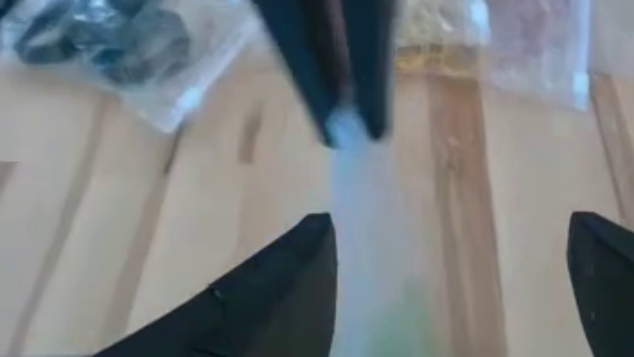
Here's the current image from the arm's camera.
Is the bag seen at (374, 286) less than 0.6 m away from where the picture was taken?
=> yes
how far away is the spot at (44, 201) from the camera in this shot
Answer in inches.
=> I'd say 13.5 in.
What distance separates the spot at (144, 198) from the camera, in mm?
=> About 337 mm from the camera.
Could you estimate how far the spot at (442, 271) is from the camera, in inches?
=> 11.6 in or so.
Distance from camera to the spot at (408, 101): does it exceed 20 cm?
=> yes
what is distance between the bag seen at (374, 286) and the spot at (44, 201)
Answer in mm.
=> 187 mm
